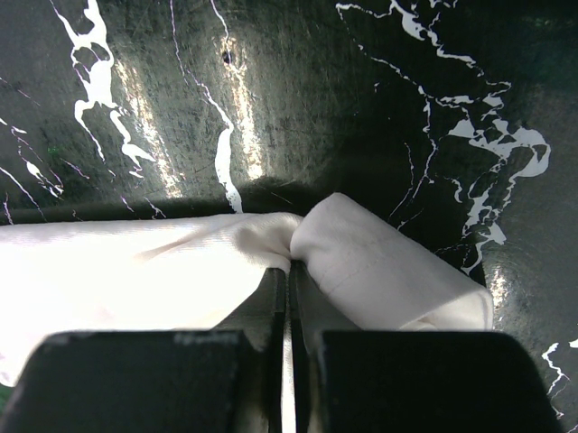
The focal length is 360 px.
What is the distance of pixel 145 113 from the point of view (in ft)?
0.406

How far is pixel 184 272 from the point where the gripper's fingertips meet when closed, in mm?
44

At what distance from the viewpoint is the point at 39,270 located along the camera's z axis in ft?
0.577

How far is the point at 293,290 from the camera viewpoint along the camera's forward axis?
0.352 ft

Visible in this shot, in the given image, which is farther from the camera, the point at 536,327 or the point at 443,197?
the point at 536,327

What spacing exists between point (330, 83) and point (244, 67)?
0.087 ft

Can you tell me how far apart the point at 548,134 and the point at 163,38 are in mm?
116

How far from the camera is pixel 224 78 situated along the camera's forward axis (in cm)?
11.0

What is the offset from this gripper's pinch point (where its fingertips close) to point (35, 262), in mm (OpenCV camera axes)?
(-125, 2, 24)

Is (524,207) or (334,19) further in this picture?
(524,207)

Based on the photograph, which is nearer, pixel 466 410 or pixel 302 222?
pixel 466 410

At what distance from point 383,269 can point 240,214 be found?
0.059 metres

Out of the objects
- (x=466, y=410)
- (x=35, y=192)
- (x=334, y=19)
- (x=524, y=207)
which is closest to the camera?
(x=466, y=410)

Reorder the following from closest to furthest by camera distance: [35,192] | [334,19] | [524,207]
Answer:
1. [334,19]
2. [524,207]
3. [35,192]

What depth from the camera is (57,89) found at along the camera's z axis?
0.126 m

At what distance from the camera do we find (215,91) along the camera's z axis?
0.113 meters

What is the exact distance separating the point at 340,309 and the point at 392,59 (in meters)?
0.077

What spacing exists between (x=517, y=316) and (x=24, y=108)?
21.3cm

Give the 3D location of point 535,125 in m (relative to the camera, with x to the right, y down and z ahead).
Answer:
(0.068, -0.027, 0.098)

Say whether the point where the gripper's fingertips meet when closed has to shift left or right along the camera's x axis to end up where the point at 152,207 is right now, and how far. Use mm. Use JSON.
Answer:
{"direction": "left", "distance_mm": 59}

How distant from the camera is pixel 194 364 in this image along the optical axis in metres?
0.032

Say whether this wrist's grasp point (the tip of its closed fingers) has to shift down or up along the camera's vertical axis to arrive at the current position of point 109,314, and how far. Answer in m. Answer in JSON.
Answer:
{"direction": "down", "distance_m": 0.031}

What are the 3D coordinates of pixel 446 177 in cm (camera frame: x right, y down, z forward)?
(5.0, -1.4, 11.4)

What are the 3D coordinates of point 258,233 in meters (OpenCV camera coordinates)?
(-0.013, 0.005, 0.133)

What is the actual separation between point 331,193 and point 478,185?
4.8cm

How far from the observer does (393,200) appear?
12.4 centimetres

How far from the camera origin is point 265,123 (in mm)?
116
